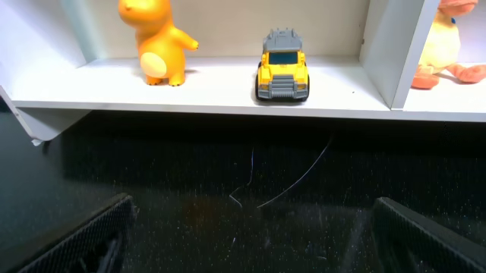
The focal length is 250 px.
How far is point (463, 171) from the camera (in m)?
0.304
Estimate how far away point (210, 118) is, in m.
0.461
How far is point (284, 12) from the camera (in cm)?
40.6
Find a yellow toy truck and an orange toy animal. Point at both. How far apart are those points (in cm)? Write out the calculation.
Yellow toy truck: pixel (282, 83), depth ≈ 26.8 cm
Orange toy animal: pixel (162, 41), depth ≈ 32.6 cm
Offset across the image ≈ 16.4 cm
Depth offset = 32.6 - 26.8 = 5.8 cm
Distance = sqrt(offset across the image^2 + depth offset^2) = sqrt(16.4^2 + 5.8^2) = 17.4 cm
